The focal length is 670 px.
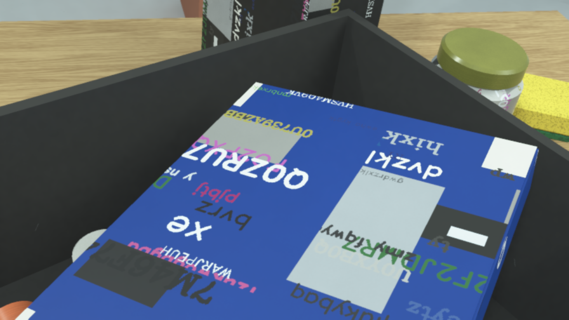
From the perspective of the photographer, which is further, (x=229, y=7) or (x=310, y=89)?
(x=229, y=7)

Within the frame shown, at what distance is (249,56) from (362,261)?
17.7 centimetres

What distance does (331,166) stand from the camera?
0.324 metres

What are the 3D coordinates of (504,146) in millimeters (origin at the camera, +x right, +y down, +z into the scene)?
(108, -7, 328)

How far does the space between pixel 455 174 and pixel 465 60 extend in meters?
0.132

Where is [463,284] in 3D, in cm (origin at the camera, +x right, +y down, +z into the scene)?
(7.0, 4.9, 26.1)

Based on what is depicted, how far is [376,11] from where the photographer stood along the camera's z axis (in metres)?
0.475

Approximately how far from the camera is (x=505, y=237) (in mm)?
281

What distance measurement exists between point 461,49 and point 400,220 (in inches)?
7.15

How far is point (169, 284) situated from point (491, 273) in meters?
0.129

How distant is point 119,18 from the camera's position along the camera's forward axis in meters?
2.290

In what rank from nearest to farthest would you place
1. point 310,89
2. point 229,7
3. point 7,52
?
point 310,89 → point 229,7 → point 7,52

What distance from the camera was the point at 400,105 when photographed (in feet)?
1.415

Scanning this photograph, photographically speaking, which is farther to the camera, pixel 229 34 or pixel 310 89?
pixel 229 34

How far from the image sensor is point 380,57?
0.432 meters

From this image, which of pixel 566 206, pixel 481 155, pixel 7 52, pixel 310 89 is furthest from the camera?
pixel 7 52

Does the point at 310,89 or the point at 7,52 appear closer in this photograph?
the point at 310,89

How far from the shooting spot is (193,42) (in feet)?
2.052

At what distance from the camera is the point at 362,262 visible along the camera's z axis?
10.76 inches

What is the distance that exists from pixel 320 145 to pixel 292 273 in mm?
87

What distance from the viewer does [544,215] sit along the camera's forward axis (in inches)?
14.57

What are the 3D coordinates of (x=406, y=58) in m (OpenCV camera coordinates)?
(0.075, -0.063, 0.414)

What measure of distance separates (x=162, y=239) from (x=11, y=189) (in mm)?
110
